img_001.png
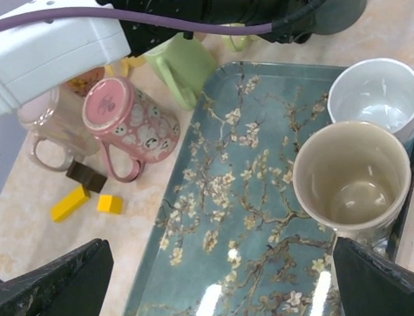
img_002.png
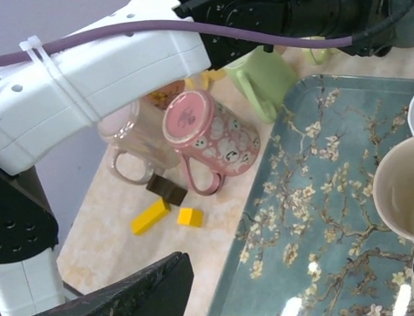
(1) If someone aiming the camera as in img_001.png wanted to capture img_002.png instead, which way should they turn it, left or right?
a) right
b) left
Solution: b
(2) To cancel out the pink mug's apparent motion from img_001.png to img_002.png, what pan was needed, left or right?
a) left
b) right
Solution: b
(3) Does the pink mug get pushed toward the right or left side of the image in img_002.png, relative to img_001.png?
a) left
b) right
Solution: b
